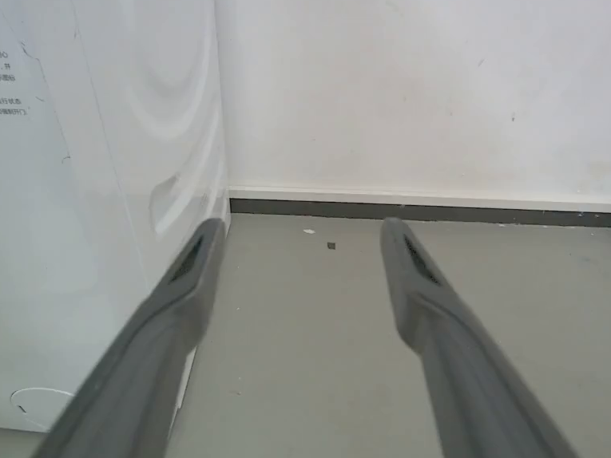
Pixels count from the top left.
Is the white wall at column 464, row 45 nearer to the camera than the spot at pixel column 97, row 6, or the other way round? The spot at pixel column 97, row 6
Depth estimate for the spot at pixel column 119, row 273, please. 32.6 centimeters
Between the white wall at column 464, row 45 and the spot at pixel column 119, row 273, how far is it? 66.9 centimeters
Would you say the spot at pixel column 470, row 243 or the spot at pixel column 53, row 151 is farther from the camera? The spot at pixel column 470, row 243
At what distance from the camera does the spot at pixel column 601, row 3 appear? 63.8 centimeters
how far away is the spot at pixel column 2, row 325 from the camera in this shot 34.8 centimeters
What is the distance between the camera and the spot at pixel column 597, row 170? 82.6 centimeters
